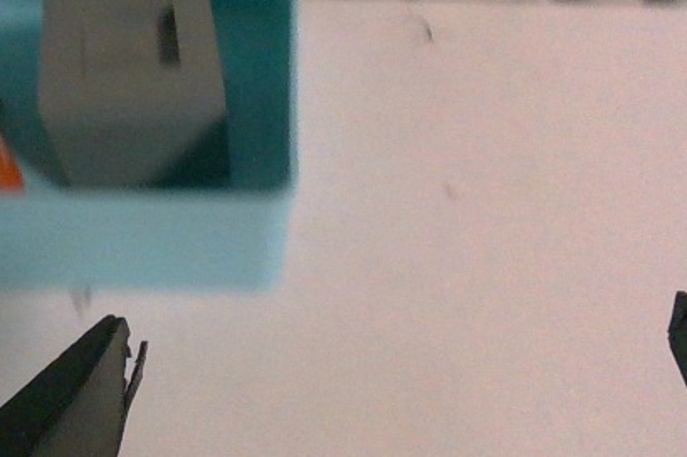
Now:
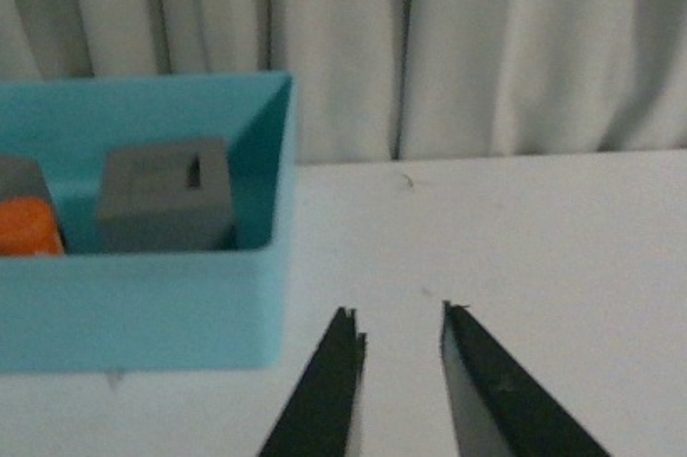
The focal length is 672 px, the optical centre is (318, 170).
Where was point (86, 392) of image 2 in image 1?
[46, 315]
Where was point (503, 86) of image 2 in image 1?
out of view
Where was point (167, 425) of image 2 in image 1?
[149, 365]
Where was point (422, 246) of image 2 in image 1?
[444, 124]
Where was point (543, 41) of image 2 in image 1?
out of view
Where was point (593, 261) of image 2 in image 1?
[639, 156]
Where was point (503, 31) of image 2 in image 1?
out of view
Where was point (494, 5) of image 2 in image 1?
out of view
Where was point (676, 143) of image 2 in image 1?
out of view
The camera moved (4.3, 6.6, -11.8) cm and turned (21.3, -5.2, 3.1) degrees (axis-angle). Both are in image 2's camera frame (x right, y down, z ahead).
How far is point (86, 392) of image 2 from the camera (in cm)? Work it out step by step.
Match in image 1: (46, 315)
Lens distortion: small
Without the rotation = (46, 315) rotated by (-21.3, 5.2, -3.1) degrees = (92, 619)
Parallax in y = 619 - 392 = 227 px
Pixels from centre = 619 - 170 = 449 px
Depth = (focal length * move down - pixels from centre * move ahead) / parallax = (672 * 6.6 - 449 * (-11.8)) / 227 = (4435.2 - (-5298.2)) / 227 = 9733.4 / 227 = 42.9 cm
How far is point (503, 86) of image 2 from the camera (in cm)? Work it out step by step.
Match in image 1: out of view, so can't triangulate
Depth by eye ≈ 59.2 cm
